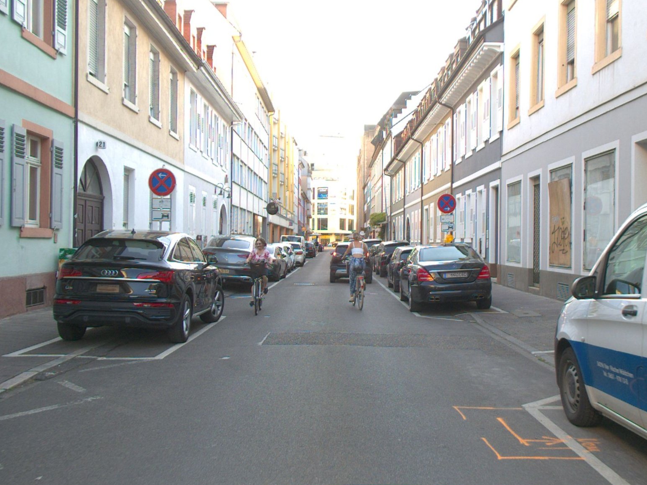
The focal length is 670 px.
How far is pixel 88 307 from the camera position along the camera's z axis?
9.54 meters

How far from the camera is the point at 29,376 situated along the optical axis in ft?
25.5

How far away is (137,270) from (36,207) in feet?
18.2

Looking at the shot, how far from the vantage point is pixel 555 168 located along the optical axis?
17.0 m

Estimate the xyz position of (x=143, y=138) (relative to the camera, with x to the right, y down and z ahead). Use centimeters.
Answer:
(-550, -306, 2098)

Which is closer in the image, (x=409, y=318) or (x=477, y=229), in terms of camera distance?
(x=409, y=318)

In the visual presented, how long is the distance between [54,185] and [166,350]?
6.22 m

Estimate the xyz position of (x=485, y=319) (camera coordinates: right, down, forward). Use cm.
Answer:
(336, 152, 1387)

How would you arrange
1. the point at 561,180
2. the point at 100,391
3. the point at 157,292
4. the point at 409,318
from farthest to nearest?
the point at 561,180 → the point at 409,318 → the point at 157,292 → the point at 100,391

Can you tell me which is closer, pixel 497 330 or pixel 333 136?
pixel 497 330

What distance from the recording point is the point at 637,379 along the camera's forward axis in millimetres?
4541

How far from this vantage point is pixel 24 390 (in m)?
7.18

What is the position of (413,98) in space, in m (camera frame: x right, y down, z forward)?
(8.88, -13.52, 66.00)

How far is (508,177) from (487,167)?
9.48ft

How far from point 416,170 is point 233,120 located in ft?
50.6

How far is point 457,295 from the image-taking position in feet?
47.8

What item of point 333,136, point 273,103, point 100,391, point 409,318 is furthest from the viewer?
point 273,103

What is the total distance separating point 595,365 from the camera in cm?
537

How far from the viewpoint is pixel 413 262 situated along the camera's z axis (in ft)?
53.8

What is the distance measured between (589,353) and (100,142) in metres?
14.1

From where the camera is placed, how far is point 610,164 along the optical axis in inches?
579

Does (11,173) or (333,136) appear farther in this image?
(333,136)

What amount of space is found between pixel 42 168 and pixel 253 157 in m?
34.5
